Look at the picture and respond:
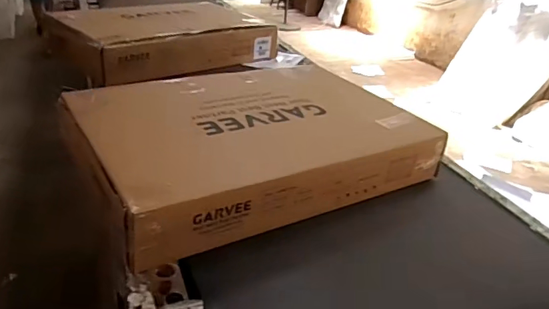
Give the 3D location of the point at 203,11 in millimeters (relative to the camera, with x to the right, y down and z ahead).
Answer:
(-340, -683, 2274)

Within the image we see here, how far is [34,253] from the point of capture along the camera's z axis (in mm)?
1997

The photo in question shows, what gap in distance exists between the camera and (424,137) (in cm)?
126.6

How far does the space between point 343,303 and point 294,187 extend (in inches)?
12.40

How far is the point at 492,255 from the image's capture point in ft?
3.420

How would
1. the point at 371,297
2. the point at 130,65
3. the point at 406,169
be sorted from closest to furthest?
the point at 371,297 → the point at 406,169 → the point at 130,65

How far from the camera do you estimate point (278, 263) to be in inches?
44.23

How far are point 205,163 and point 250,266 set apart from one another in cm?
26.2

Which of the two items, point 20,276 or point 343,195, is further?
point 20,276

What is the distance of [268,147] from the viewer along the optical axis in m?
1.196

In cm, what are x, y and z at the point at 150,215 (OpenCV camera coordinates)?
(-23.0, 11.3, 88.6)

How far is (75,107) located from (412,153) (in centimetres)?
85.5

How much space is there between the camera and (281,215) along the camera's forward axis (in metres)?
1.072

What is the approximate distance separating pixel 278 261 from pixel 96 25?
1349mm

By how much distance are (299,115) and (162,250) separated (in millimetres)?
515

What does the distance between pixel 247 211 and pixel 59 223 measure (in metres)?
1.387

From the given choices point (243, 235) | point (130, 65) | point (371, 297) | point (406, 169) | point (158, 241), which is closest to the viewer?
point (158, 241)

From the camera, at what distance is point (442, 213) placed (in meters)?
1.175

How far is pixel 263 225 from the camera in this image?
1.049 m

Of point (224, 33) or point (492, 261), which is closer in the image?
point (492, 261)

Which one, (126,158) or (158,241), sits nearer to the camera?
(158,241)

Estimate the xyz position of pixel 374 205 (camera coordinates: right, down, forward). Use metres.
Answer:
(0.261, 0.132, 1.235)

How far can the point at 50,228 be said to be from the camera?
204.8 centimetres
